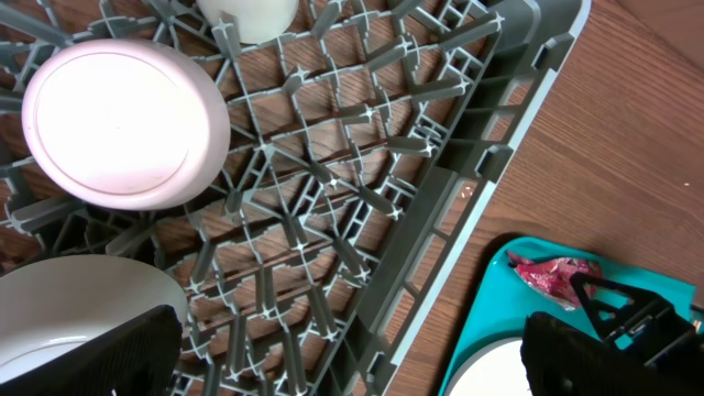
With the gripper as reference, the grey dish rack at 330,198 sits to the left.
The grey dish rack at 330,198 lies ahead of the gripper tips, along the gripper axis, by twenty-three centimetres.
